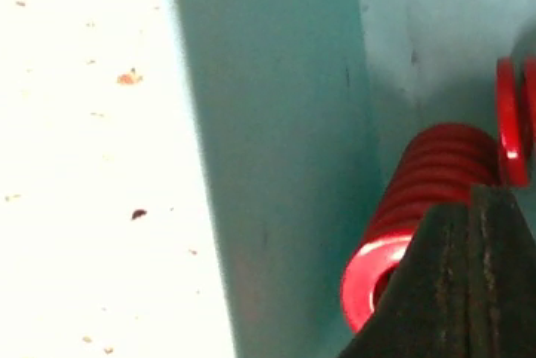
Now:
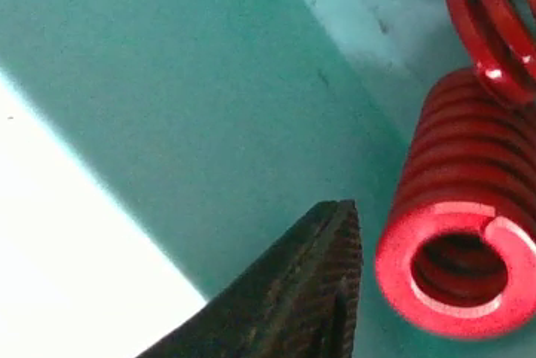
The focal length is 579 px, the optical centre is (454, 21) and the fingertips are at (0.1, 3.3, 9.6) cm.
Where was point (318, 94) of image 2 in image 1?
[337, 87]
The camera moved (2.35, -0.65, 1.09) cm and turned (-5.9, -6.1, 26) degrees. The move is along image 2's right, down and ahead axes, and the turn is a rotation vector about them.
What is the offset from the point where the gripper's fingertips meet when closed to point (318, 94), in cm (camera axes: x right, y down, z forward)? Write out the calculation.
In image 1: (337, 87)
Lens distortion: small
With the camera's turn undone = (337, 87) rotated by (5.9, 6.1, -26) degrees = (425, 58)
Disparity in x = 425 - 318 = 107 px
Pixels from centre = 425 - 454 = -29 px
Depth = (focal length · move right - pixels from centre · move ahead) / disparity = (579 · 2.35 - (-29) · 1.09) / 107 = (1360.65 - (-31.61)) / 107 = 1392.26 / 107 = 13.0 cm
Right of the camera = (x - centre x) · depth / focal length = (318 - 454) · 13.0 / 579 = -3.1 cm
Down from the camera = (y - centre y) · depth / focal length = (94 - 21) · 13.0 / 579 = 1.6 cm
Offset = (right, down, depth) - fingertips = (-3.1, 1.6, 13.0) - (0.1, 3.3, 9.6) = (-3.2, -1.7, 3.4) cm
Is that point where the fingertips would close? no
